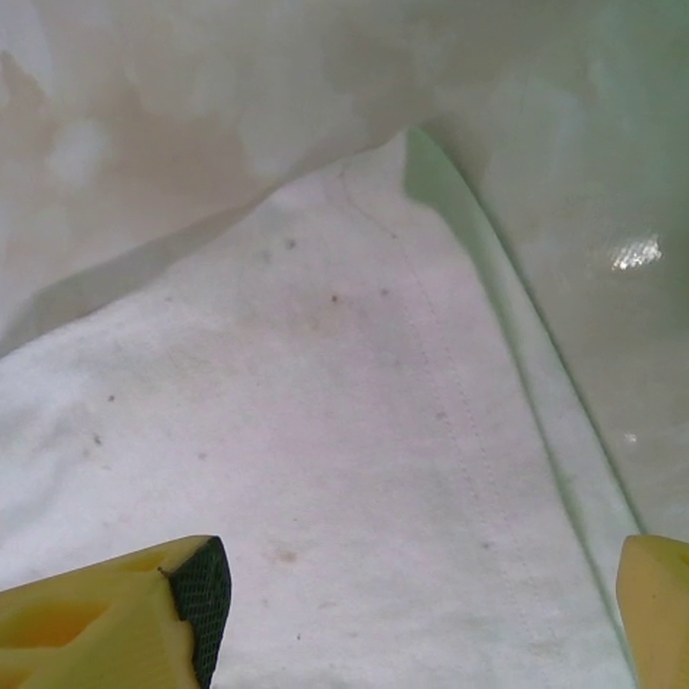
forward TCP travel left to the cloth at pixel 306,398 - 2.0 in.
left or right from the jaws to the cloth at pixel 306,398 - Left.
